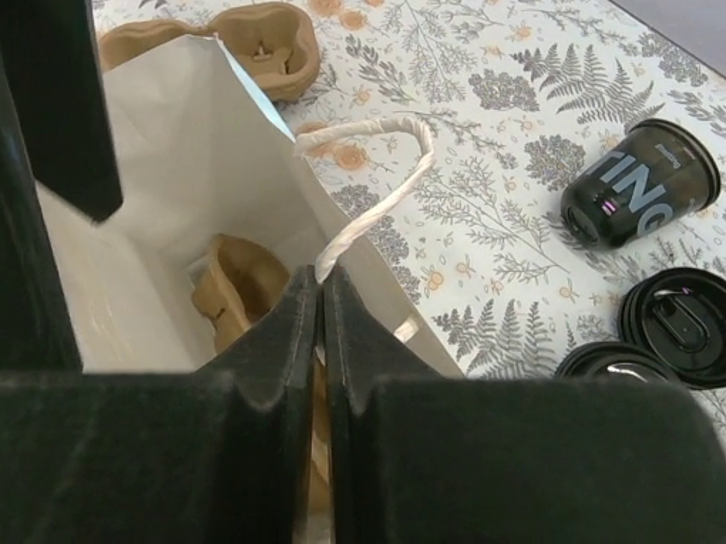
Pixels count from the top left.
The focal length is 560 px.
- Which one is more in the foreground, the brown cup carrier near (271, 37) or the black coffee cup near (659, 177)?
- the black coffee cup
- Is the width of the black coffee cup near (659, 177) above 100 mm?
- no
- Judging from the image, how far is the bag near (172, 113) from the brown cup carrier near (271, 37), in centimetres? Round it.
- approximately 27 cm
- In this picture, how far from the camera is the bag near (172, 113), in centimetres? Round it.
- approximately 33 cm
